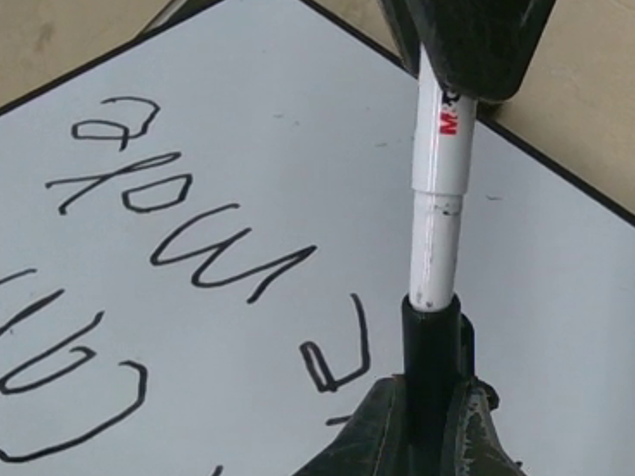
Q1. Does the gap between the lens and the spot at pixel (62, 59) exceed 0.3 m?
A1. yes

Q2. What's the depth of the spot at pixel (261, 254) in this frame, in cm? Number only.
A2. 34.1

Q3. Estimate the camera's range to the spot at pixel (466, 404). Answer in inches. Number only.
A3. 4.9

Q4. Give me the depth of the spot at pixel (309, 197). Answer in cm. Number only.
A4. 35.9

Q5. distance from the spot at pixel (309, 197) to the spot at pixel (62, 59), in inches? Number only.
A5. 12.7

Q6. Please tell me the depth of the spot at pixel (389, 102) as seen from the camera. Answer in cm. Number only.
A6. 39.2

